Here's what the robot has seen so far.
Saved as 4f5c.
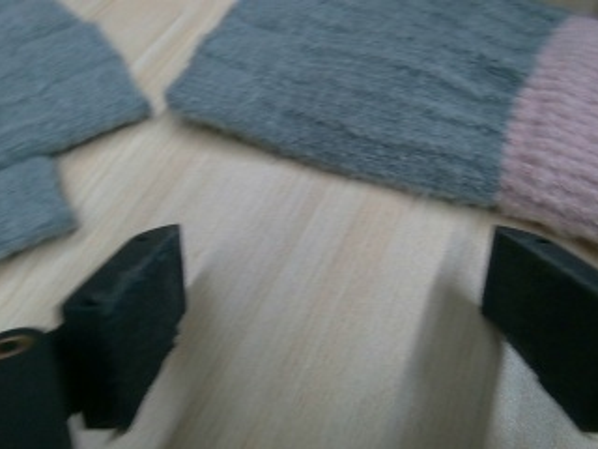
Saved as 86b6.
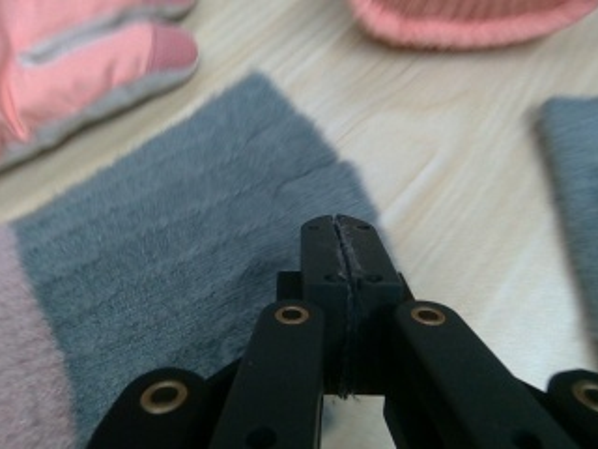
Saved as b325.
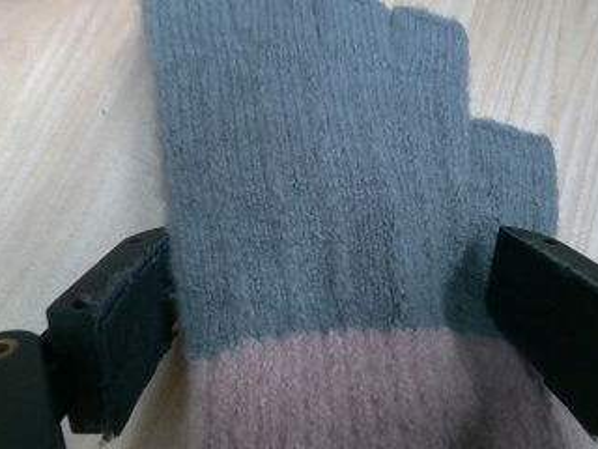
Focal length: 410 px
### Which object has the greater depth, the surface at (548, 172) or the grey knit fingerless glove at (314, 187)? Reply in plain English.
Looks like the surface at (548, 172).

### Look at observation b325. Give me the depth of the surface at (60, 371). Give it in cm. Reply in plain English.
6 cm, roughly.

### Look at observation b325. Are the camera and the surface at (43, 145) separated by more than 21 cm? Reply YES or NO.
NO

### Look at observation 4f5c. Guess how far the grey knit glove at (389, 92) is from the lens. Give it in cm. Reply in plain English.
Roughly 13 cm from the viewpoint.

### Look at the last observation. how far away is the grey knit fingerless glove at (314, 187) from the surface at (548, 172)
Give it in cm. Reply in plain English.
Straight line: 8 cm.

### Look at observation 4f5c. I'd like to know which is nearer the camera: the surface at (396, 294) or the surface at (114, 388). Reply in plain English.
The closer one is the surface at (114, 388).

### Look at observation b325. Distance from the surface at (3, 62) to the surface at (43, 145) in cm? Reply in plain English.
I'd say 3 cm.

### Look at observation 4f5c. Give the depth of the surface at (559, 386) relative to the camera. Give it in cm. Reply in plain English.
That's 7 cm.

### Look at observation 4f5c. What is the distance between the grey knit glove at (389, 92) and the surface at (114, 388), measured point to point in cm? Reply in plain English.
The distance is about 11 cm.

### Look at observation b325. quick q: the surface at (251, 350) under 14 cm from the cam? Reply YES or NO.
YES

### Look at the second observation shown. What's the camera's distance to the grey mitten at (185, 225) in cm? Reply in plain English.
Depth: 13 cm.

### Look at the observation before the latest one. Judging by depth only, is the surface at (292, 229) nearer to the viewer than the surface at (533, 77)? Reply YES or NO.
YES

